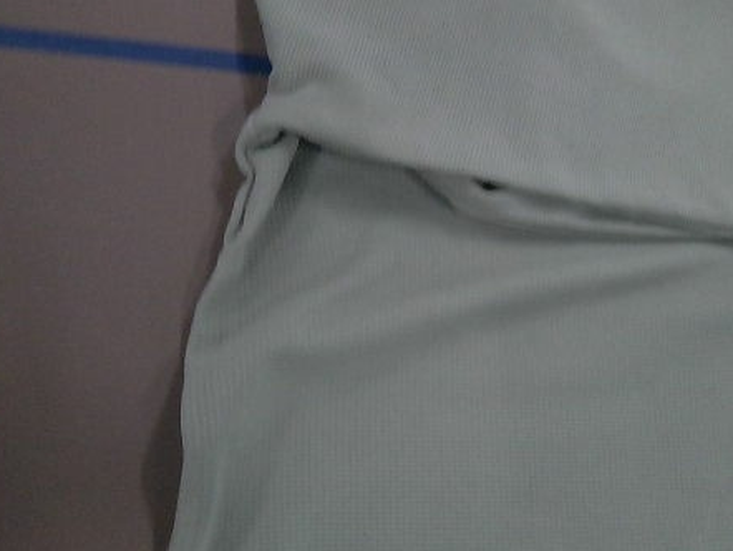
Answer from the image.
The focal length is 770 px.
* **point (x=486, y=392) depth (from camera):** 31 cm
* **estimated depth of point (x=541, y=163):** 34 cm
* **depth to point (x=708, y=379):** 33 cm
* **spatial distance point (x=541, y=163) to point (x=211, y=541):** 21 cm
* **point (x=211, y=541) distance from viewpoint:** 27 cm
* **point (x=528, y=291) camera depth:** 32 cm
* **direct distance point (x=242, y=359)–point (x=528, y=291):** 12 cm
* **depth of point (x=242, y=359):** 29 cm
